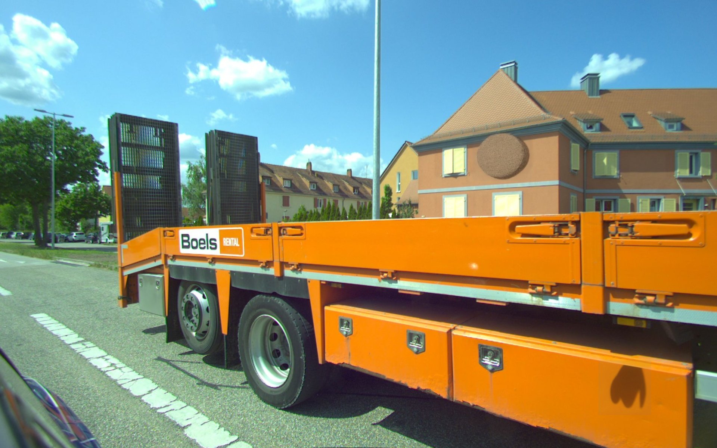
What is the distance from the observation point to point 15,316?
6.82 meters

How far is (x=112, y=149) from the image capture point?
18.3 feet

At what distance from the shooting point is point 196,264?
13.1 feet

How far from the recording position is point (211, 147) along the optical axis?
660 cm

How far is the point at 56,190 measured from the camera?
30390 millimetres

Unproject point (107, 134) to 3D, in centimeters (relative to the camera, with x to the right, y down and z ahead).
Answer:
(-366, -127, 555)

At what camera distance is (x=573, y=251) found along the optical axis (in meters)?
1.57

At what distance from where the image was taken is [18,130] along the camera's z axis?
29.0m

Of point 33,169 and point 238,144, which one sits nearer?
point 238,144

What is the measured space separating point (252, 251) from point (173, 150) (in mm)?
3811

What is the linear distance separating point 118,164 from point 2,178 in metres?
31.5

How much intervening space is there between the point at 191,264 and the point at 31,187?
33967mm

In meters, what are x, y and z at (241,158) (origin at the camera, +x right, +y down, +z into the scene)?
(-2.07, -1.15, 6.90)

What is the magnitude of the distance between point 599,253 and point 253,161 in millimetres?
6415

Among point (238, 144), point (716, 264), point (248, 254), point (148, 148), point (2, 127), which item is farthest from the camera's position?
point (2, 127)

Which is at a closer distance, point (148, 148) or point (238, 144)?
point (148, 148)

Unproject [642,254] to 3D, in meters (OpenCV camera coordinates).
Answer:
(1.12, 0.12, 1.44)

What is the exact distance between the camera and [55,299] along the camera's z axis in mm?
8340

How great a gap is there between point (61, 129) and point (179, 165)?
36.0 m

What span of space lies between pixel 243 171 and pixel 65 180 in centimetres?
3395

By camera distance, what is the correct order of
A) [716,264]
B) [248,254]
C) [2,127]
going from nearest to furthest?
[716,264], [248,254], [2,127]

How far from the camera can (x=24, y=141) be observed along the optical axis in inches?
1238
